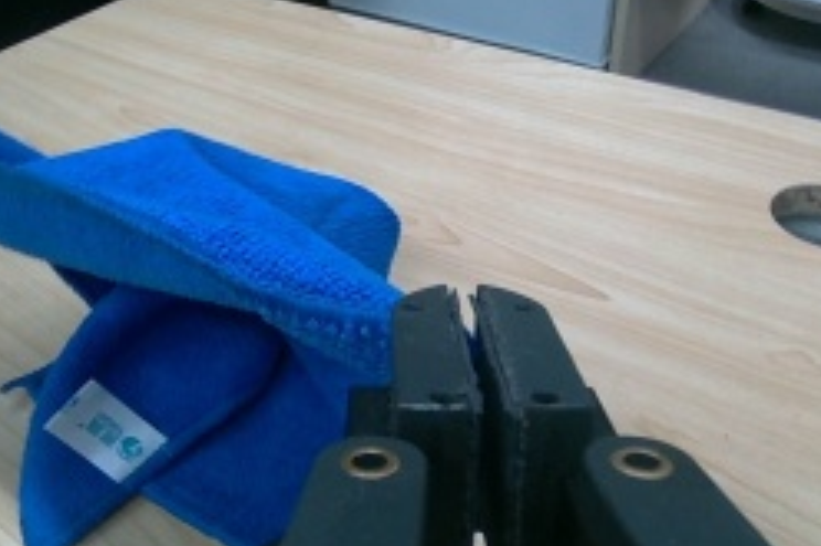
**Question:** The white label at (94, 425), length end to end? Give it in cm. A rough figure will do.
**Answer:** 3 cm

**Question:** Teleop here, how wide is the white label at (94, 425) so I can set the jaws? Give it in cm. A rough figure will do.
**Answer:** 2 cm

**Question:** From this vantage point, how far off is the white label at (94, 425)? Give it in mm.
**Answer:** 245 mm

